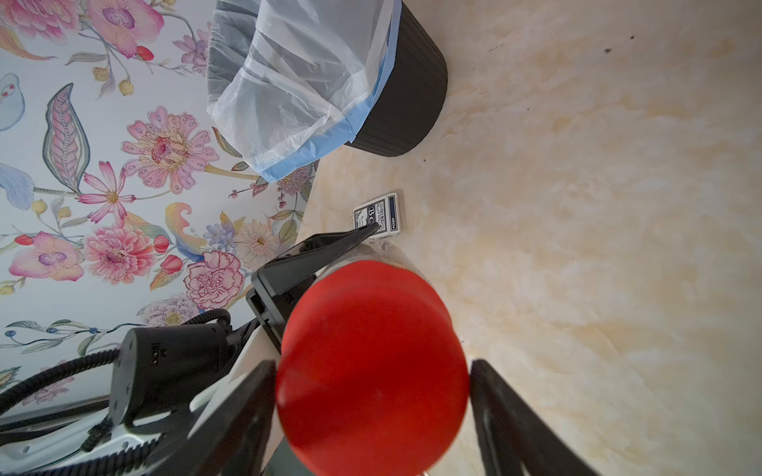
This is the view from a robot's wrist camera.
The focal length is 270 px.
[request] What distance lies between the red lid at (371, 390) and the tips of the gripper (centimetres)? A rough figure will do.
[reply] From the fingertips, the distance to the red lid at (371, 390) comes to 1 cm.
